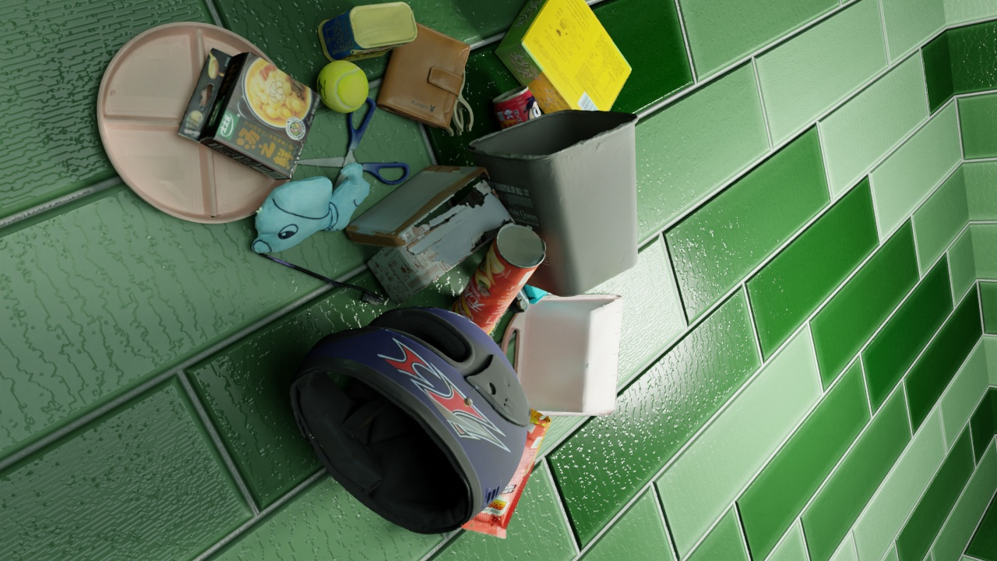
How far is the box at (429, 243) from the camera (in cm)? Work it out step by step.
Opposite edges: (368, 266), (487, 182)
Physical span across the view ~ 19.9 cm
Span in pixels = sqrt((487 - 368)**2 + (266 - 182)**2) = 146 px
Focal length ~ 710 px
Depth = focal length * physical span / span in pixels = 710 * 19.9 / 146 = 96.8 cm
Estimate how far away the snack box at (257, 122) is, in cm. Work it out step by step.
Opposite edges: (196, 85), (308, 134)
Physical span across the view ~ 14.3 cm
Span in pixels = sqrt((308 - 196)**2 + (134 - 85)**2) = 122 px
Depth = focal length * physical span / span in pixels = 710 * 14.3 / 122 = 83.2 cm
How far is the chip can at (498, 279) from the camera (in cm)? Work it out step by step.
Opposite edges: (532, 228), (471, 321)
Physical span across the view ~ 15.5 cm
Span in pixels = sqrt((532 - 471)**2 + (321 - 228)**2) = 111 px
Depth = focal length * physical span / span in pixels = 710 * 15.5 / 111 = 99.1 cm
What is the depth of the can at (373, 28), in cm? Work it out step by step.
Opposite edges: (318, 38), (416, 22)
Physical span across the view ~ 12.9 cm
Span in pixels = sqrt((416 - 318)**2 + (38 - 22)**2) = 99 px
Depth = focal length * physical span / span in pixels = 710 * 12.9 / 99 = 92.5 cm
